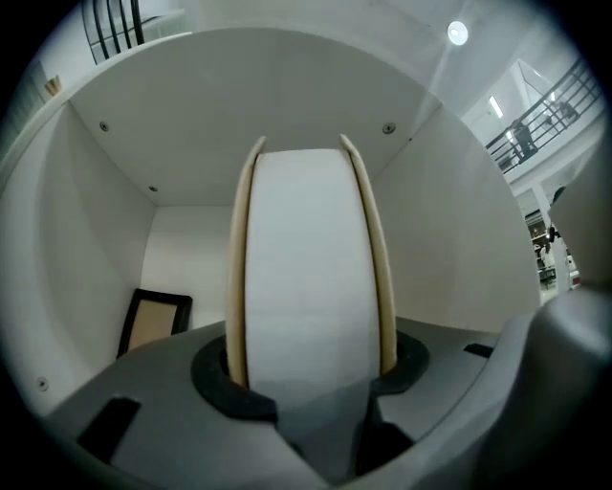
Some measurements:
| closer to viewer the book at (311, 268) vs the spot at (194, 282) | the book at (311, 268) |
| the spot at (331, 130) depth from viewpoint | 12.6 cm |
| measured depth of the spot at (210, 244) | 20.4 cm |
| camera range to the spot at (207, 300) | 17.8 cm |
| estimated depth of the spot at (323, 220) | 7.9 cm |
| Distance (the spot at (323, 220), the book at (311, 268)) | 2.7 cm |
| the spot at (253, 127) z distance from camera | 11.8 cm |
